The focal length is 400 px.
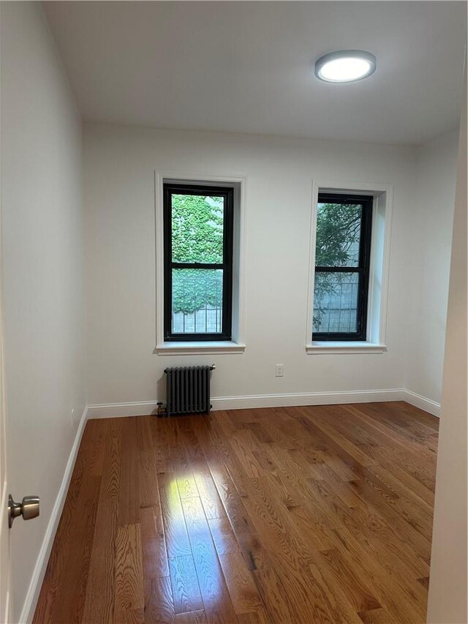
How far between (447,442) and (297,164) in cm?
335

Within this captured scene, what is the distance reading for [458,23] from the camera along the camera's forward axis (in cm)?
201

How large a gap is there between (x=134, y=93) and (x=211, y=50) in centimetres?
82

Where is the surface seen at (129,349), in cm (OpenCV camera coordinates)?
(-97, 35, 374)

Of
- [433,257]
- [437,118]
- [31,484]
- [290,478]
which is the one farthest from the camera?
[433,257]

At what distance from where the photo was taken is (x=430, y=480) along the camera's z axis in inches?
106

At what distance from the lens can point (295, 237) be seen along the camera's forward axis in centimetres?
397

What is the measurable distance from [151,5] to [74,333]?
6.72 ft

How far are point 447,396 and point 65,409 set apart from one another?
7.20 ft

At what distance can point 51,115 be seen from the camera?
214 cm

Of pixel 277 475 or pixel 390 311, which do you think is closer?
pixel 277 475

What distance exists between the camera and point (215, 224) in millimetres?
4012

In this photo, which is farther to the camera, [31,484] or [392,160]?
[392,160]

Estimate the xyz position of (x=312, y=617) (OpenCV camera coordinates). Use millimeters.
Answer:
(314, 1222, 1610)

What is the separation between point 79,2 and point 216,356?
283 centimetres

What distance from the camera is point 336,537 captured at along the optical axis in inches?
82.6

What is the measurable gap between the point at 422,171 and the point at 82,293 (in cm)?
349

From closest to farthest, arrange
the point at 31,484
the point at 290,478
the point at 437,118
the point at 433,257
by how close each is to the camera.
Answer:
the point at 31,484, the point at 290,478, the point at 437,118, the point at 433,257

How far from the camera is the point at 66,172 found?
262 cm

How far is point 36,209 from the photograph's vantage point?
1.77 m

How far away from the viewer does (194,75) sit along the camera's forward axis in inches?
102

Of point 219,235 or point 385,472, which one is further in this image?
point 219,235

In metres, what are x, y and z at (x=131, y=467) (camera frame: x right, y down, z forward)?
(-0.72, 1.09, 2.81)
